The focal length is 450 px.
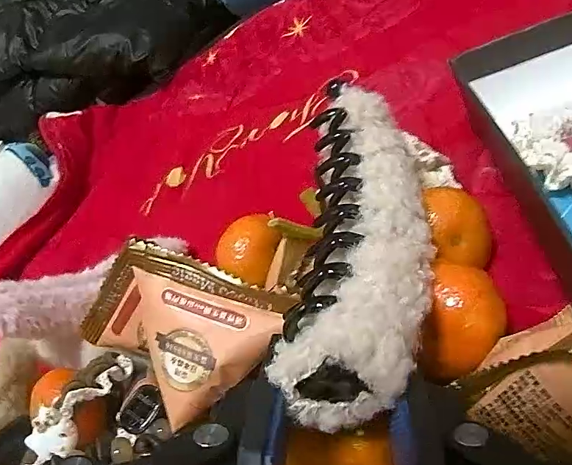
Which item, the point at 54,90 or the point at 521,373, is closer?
the point at 521,373

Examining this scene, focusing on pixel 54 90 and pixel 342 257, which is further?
pixel 54 90

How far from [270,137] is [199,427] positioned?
0.26m

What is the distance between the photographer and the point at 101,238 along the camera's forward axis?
13.47 inches

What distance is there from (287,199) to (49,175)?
0.32 m

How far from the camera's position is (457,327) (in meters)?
0.12

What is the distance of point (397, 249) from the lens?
0.374 feet

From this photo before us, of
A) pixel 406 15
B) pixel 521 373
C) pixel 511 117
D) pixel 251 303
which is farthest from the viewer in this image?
pixel 406 15

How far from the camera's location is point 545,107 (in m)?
0.17

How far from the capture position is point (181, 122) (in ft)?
1.42

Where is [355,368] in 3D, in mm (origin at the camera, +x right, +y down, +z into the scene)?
(14, 28, 90)

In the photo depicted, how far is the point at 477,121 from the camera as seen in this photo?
7.07 inches

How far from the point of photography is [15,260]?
38.1 centimetres

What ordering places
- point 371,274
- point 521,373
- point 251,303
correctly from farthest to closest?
point 251,303 > point 371,274 > point 521,373

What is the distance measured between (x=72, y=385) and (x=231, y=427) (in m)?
0.11

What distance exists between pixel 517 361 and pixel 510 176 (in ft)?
0.28

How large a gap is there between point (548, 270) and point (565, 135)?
5.8cm

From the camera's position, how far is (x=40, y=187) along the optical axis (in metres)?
0.42

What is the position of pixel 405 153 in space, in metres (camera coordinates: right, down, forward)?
(0.039, -0.026, 0.144)

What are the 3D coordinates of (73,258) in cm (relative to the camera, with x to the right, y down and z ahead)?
(-17.9, 2.1, 35.0)

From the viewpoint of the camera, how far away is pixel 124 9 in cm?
57.4

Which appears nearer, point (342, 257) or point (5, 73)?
point (342, 257)

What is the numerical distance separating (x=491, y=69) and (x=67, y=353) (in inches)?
9.35
